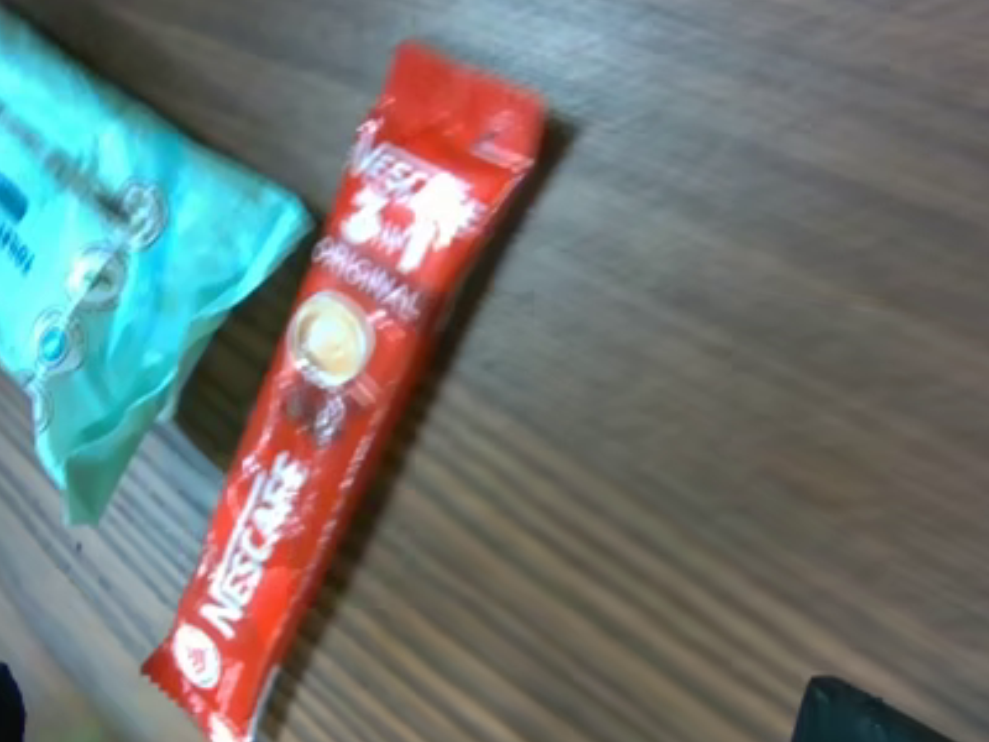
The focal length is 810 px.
Question: If the robot shifts sideways to the camera's right, does it go away from or toward the pale teal packet at (65, 221)?
Answer: away from

Question: Looking through the camera, which side of the red-orange snack packet at (451, 132) does the pale teal packet at (65, 221) sit on, left or right?
Answer: left

